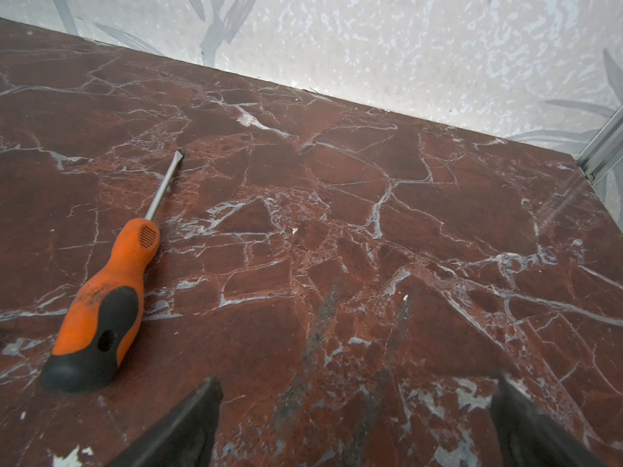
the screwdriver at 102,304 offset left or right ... 13 centimetres to the left.
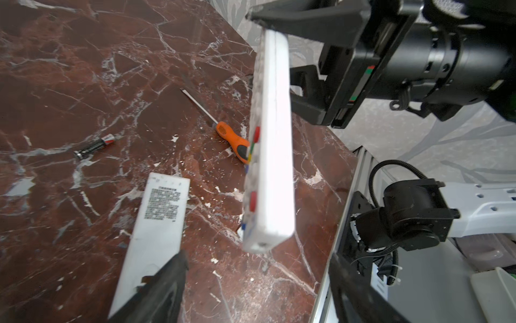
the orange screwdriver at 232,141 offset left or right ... 4 centimetres to the left.
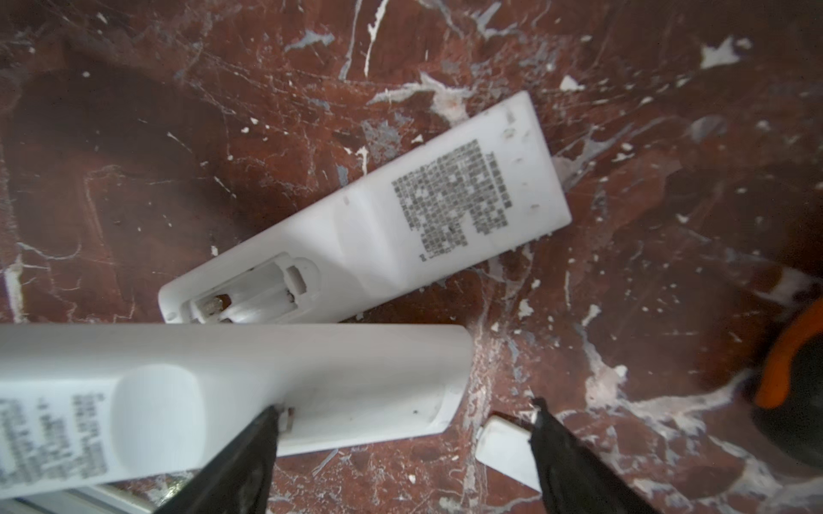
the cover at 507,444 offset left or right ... 5 centimetres to the right.
